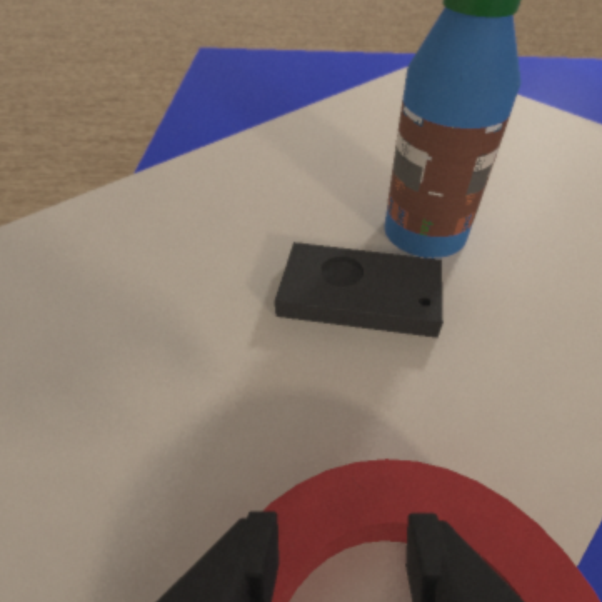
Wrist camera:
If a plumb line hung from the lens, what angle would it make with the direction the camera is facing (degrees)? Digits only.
43

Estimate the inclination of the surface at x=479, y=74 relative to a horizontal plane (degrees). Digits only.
63

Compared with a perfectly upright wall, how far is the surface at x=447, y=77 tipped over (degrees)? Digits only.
27

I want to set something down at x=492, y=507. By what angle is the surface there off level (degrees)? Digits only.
0

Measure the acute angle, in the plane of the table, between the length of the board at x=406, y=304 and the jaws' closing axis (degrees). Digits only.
7

